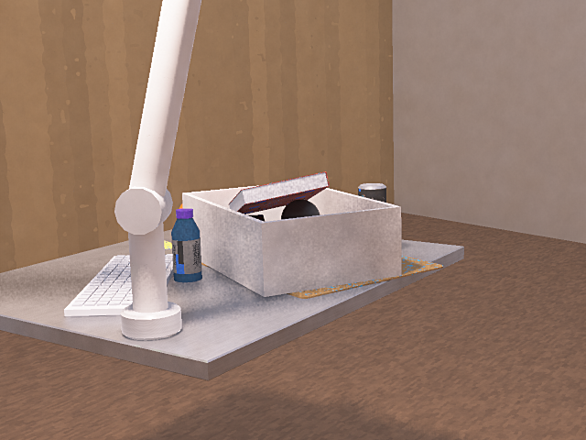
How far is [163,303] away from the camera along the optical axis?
4.087 feet

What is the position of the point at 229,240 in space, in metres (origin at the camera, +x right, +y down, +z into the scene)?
(-0.110, 0.036, 1.533)

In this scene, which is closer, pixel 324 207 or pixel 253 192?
pixel 253 192

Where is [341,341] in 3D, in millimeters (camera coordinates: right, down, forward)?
(187, 464, 3401)

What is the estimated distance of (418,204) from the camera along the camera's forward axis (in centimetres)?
594.3

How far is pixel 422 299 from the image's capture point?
155.26 inches

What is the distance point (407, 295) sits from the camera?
401.0 centimetres

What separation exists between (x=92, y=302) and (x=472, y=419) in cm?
160.4

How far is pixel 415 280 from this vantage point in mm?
1596

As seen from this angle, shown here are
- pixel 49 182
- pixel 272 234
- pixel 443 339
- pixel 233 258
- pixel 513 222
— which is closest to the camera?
pixel 272 234

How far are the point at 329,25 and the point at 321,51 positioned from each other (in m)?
0.175

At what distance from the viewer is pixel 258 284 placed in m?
1.436

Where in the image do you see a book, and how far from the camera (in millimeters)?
(278, 193), 1531 millimeters

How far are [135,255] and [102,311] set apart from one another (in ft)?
0.557

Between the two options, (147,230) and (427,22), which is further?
(427,22)

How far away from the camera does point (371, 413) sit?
2.711m

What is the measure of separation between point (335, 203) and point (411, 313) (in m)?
2.113

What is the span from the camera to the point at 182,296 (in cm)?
145.0
